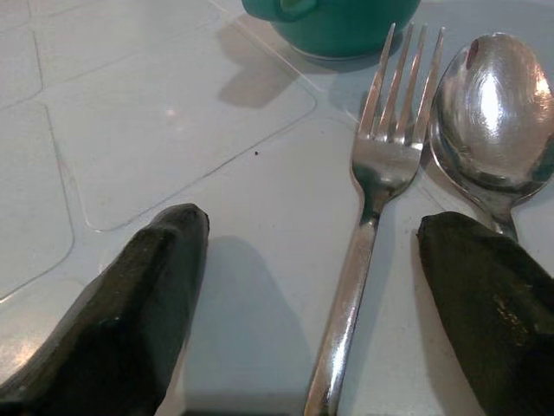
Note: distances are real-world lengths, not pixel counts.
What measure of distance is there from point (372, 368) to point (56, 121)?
0.15 m

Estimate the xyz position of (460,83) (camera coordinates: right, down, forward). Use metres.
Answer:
(0.060, -0.039, 0.112)

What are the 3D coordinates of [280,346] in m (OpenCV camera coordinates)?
(0.001, 0.035, 0.085)

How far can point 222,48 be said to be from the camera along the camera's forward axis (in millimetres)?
176

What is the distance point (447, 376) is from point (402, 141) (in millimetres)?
72

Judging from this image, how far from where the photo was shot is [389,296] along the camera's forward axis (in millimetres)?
91

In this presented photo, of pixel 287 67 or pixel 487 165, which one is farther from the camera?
pixel 287 67

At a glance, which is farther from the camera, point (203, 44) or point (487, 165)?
point (203, 44)

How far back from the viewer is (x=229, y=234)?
10.7 centimetres

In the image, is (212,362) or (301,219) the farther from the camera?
(301,219)

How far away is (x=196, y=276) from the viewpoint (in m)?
0.09

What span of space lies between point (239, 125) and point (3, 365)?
10.3cm

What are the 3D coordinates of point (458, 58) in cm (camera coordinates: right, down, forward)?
(6.1, -4.9, 11.6)

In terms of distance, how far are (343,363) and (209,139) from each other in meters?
0.09

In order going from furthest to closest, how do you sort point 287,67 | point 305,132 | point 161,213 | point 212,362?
point 287,67 > point 305,132 > point 161,213 > point 212,362

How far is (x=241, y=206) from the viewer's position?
0.11 m

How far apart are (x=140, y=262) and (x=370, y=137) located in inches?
3.45

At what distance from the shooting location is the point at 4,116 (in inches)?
6.05

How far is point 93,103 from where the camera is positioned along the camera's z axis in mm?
155

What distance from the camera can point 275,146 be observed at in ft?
0.42

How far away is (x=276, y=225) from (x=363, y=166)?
35 millimetres

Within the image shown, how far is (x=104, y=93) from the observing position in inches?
6.26

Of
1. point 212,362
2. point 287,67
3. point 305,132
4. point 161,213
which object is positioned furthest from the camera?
point 287,67
